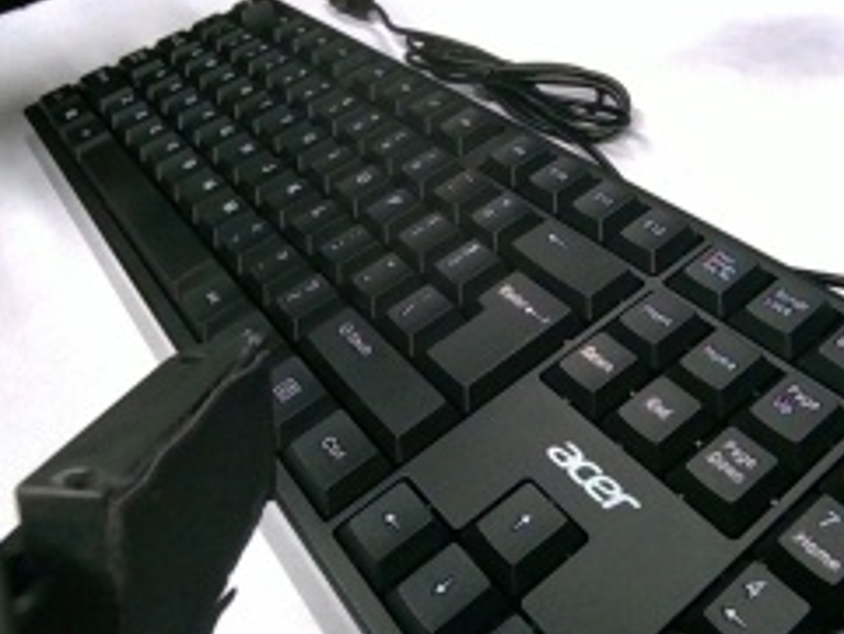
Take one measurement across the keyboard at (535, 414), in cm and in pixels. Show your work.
Physical size: about 12.7 cm
Edge pixels: (312, 560), (776, 259)
Size in the image = sqrt((776 - 312)^2 + (560 - 259)^2) = 553 px
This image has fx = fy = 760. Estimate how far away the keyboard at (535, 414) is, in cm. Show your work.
Distance = focal length * physical size / size in the image = 760 * 12.7 / 553 = 17.5 cm
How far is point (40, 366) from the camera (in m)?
0.234
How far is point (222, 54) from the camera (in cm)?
34.1
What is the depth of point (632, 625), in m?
0.132
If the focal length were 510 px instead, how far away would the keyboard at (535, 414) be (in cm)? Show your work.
Distance = focal length * physical size / size in the image = 510 * 12.7 / 553 = 11.7 cm
